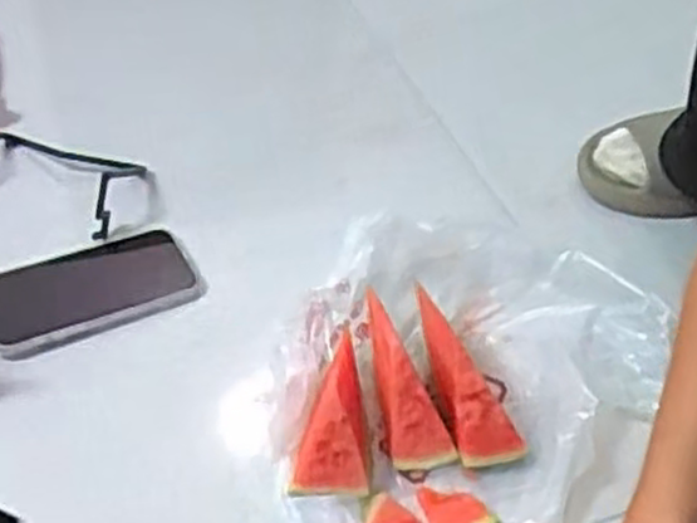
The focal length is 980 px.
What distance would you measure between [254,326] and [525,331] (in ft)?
0.704

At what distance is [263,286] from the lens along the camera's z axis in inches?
31.31

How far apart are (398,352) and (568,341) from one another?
0.184 metres

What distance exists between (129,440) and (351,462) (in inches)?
6.71

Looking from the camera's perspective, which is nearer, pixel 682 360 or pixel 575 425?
pixel 682 360

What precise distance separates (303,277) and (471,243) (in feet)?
0.472

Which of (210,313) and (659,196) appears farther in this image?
(659,196)

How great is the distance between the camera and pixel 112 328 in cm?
76.5

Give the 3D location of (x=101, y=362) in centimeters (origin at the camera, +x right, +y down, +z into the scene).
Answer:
(-18.8, 7.7, 74.7)

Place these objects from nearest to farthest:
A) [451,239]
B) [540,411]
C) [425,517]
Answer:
1. [425,517]
2. [540,411]
3. [451,239]

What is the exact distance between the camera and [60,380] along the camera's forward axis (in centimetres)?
73.3

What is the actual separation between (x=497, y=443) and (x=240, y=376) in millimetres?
198

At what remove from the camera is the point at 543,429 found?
2.319ft

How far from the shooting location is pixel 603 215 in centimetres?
90.4

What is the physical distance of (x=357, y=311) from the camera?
0.745 m

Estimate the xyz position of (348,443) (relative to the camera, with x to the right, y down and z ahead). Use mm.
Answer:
(0, 118, 640)

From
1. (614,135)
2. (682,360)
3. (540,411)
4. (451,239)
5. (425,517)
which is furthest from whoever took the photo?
(614,135)

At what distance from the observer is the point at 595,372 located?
2.422 feet

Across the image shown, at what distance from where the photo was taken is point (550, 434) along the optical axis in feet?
2.297

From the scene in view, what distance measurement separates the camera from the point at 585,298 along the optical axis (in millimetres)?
786

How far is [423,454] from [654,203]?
359 mm

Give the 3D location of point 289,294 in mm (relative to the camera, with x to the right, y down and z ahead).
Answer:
(-47, 26, 777)
